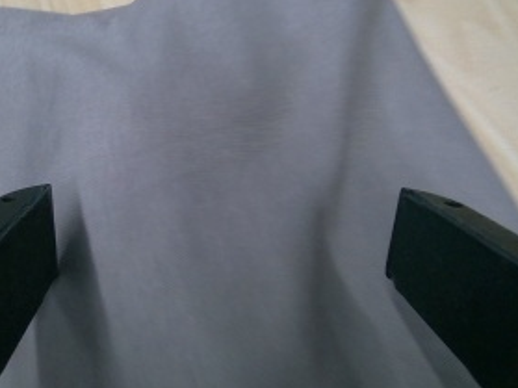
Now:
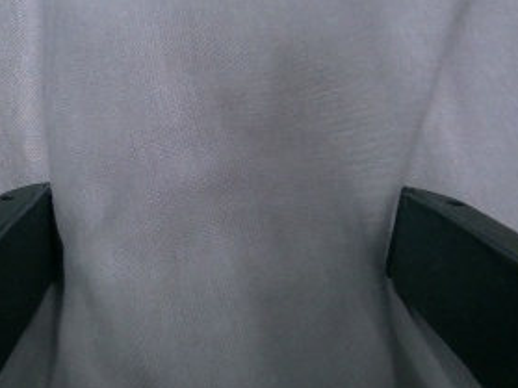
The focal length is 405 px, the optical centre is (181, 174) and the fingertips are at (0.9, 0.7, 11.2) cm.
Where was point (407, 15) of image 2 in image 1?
[309, 69]
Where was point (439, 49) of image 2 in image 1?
[341, 88]
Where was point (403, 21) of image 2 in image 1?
[307, 73]
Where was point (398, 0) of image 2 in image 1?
[300, 60]
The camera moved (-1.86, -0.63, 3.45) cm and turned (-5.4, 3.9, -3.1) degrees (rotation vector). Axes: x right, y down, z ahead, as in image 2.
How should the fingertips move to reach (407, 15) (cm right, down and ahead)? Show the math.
Match in image 1: (309, 69)
Lens distortion: small
Without the rotation = (309, 69) rotated by (5.4, -3.9, 3.1) degrees = (289, 36)
Disparity in x = 289 - 407 = -118 px
Pixels from centre = 289 - 181 = 108 px
Depth = (focal length * move right - pixels from centre * move ahead) / disparity = (405 * (-1.86) - 108 * 3.45) / (-118) = (-753.3 - 372.6) / (-118) = -1125.9 / (-118) = 9.5 cm
Right of the camera = (x - centre x) * depth / focal length = (407 - 181) * 9.5 / 405 = 5.3 cm
Down from the camera = (y - centre y) * depth / focal length = (15 - 174) * 9.5 / 405 = -3.7 cm
Offset = (right, down, depth) - fingertips = (5.3, -3.7, 9.5) - (0.9, 0.7, 11.2) = (4.4, -4.4, -1.7) cm
Between the fingers? no
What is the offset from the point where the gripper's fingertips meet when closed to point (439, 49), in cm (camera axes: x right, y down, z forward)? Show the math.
Match in image 1: (341, 88)
Lens distortion: small
Without the rotation = (341, 88) rotated by (5.4, -3.9, 3.1) degrees = (319, 58)
Disparity in x = 319 - 439 = -120 px
Pixels from centre = 319 - 181 = 138 px
Depth = (focal length * move right - pixels from centre * move ahead) / disparity = (405 * (-1.86) - 138 * 3.45) / (-120) = (-753.3 - 476.1) / (-120) = -1229.4 / (-120) = 10.2 cm
Right of the camera = (x - centre x) * depth / focal length = (439 - 181) * 10.2 / 405 = 6.5 cm
Down from the camera = (y - centre y) * depth / focal length = (49 - 174) * 10.2 / 405 = -3.1 cm
Offset = (right, down, depth) - fingertips = (6.5, -3.1, 10.2) - (0.9, 0.7, 11.2) = (5.6, -3.8, -1.0) cm
Between the fingers? no
